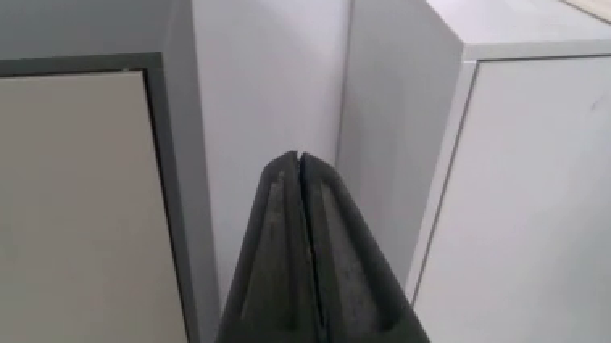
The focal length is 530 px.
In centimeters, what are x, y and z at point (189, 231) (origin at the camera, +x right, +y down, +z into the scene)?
(-8.4, 4.3, 37.6)

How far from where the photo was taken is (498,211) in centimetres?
38.1

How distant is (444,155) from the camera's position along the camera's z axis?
1.127 feet

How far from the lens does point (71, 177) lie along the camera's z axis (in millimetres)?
320

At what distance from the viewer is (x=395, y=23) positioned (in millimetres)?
419

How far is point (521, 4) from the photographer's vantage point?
0.353 meters

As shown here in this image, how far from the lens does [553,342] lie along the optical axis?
503mm

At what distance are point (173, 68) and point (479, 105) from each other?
0.606 ft

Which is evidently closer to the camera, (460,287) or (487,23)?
(487,23)

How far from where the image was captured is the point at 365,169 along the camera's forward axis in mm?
539

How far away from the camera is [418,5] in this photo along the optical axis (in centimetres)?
37.0

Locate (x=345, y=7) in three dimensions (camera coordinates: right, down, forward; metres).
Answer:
(0.039, -0.168, 0.559)

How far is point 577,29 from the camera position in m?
0.320

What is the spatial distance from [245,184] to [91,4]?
37.5cm

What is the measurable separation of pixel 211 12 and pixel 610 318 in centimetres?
46.9

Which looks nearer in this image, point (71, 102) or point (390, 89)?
point (71, 102)

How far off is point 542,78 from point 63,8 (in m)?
0.293

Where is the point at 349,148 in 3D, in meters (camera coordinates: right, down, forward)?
(0.046, -0.025, 0.603)

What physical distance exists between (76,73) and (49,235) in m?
0.127

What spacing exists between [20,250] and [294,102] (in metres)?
0.352

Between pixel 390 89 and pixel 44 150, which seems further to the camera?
pixel 390 89
